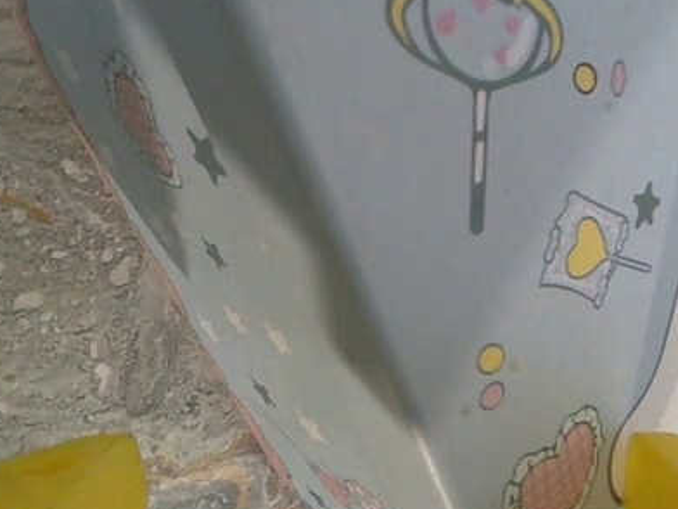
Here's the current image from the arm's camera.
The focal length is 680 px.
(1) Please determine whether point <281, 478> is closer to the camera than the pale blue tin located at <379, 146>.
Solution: nope
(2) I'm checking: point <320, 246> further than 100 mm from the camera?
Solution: nope
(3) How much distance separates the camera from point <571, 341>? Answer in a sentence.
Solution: The image puts point <571, 341> at a depth of 78 mm.
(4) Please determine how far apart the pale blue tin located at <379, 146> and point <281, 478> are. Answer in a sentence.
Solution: Measured in 3D, the distance from the pale blue tin located at <379, 146> to point <281, 478> is 115 mm.
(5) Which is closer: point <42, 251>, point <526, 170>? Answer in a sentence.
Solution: For point <42, 251> versus point <526, 170>, closer to the camera is point <526, 170>.
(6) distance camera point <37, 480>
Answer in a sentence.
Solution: From where the picture was taken, point <37, 480> is about 79 mm away.
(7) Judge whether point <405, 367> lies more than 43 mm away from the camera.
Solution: yep
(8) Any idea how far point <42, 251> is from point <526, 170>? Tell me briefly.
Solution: Straight-line distance, point <42, 251> to point <526, 170>: 82 mm.
